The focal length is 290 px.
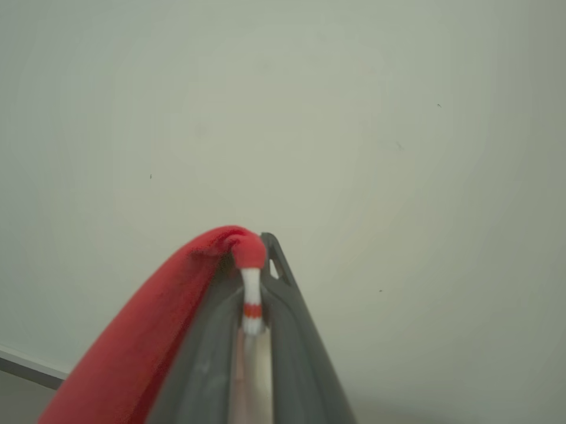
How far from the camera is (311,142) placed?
516 millimetres

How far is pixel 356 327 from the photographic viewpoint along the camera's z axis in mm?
563

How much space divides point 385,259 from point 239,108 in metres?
0.384

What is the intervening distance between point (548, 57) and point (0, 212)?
102.8 cm

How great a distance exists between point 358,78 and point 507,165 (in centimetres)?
30.6

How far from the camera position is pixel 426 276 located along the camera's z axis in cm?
55.1

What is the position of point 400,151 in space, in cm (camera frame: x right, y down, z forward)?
(20.4, -10.6, 52.2)

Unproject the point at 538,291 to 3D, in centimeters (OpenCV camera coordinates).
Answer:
(50.4, 15.7, 56.1)

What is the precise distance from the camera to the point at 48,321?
543 mm

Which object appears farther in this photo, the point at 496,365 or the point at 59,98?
the point at 496,365

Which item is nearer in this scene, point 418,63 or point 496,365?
point 418,63

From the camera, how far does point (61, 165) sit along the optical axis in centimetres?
49.9

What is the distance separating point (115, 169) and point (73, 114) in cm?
12.0

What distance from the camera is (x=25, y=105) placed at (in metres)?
0.481

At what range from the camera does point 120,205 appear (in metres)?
0.514

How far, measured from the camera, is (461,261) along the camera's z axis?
1.799 ft
